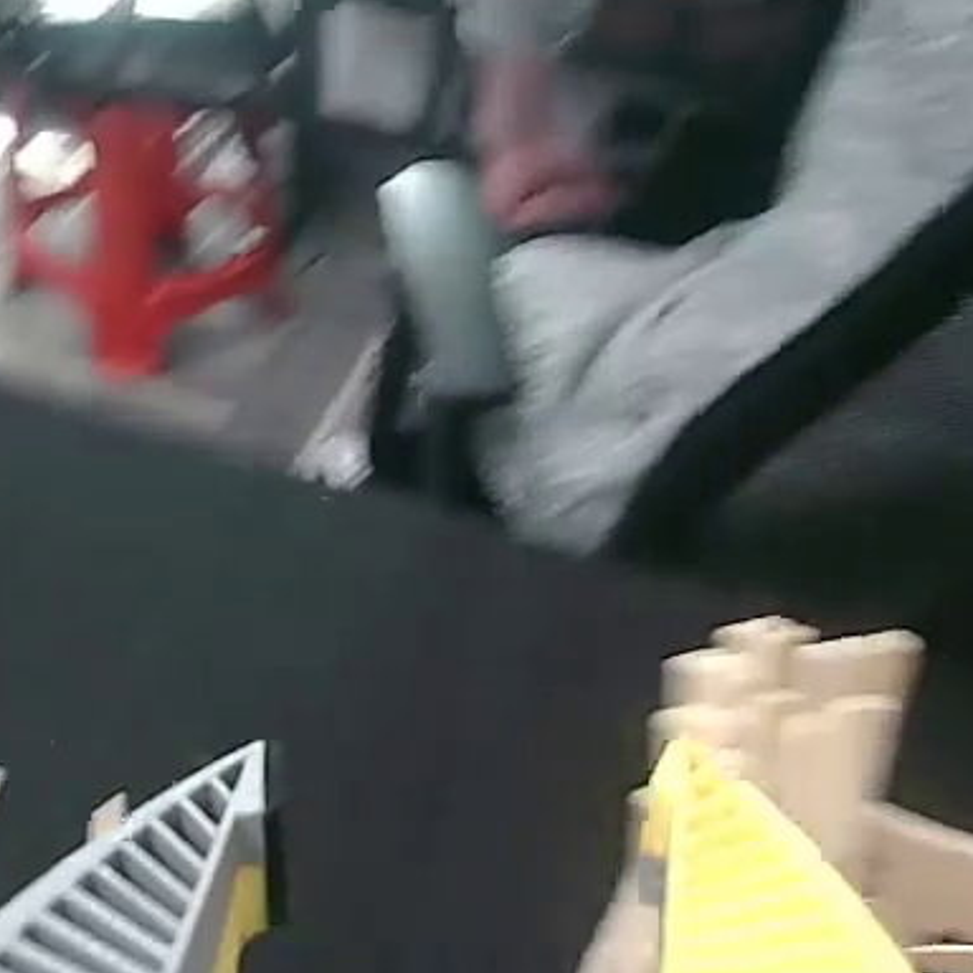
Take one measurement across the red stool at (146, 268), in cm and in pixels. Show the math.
Actual span ≈ 34.9 cm
Opposite edges: (146, 100), (146, 373)
Span in the image = 373 − 100 = 273 px
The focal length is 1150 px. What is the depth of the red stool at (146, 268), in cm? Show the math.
Depth = focal length × actual span / span in the image = 1150 × 34.9 / 273 = 147.0 cm
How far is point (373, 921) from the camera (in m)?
0.354
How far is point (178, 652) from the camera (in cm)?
41.5
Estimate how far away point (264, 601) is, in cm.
43.5
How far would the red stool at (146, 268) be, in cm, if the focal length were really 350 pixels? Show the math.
Depth = focal length × actual span / span in the image = 350 × 34.9 / 273 = 44.7 cm
